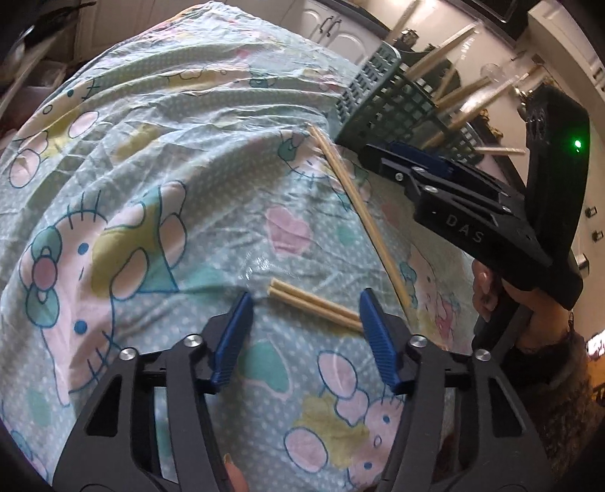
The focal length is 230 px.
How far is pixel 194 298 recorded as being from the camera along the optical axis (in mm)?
103

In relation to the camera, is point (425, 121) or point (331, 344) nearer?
point (331, 344)

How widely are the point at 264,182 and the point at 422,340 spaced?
0.13 meters

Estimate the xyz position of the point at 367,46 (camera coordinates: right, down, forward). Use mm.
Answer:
(287, -850, 726)

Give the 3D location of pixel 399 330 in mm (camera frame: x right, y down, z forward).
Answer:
(40, 37, 86)

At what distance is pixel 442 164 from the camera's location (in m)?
0.15

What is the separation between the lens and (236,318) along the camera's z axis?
0.10 m

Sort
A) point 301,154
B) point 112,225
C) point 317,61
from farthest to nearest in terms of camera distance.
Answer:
point 317,61
point 301,154
point 112,225

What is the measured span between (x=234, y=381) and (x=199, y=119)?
182 mm

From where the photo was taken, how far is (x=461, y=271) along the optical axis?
27.3cm

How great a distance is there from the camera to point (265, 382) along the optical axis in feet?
0.33

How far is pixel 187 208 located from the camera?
0.388ft

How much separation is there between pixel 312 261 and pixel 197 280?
72mm

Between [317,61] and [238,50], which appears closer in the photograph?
[238,50]

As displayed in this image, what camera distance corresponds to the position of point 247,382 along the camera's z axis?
97 millimetres

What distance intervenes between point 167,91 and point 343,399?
266 mm

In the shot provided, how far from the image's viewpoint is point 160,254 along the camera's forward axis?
4.01 inches

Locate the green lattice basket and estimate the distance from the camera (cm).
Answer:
(382, 101), 18.3 cm
